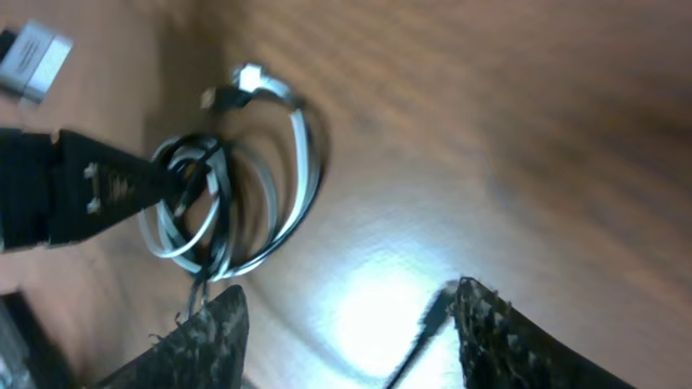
Input: Looking at this photo, what's the depth of the point at (234, 129), in centimetres? Leave out the unit.
Output: 25.0
Input: For this image, determine the depth of the point at (627, 197). (in centimetres) Leave out the unit.
Output: 14.5
Input: Which is the closer of the two, the point at (212, 307) or the point at (205, 278)?
Output: point at (212, 307)
Input: Please tell me whether the point at (188, 293) or the point at (659, 242) is farther from the camera.
Output: point at (188, 293)
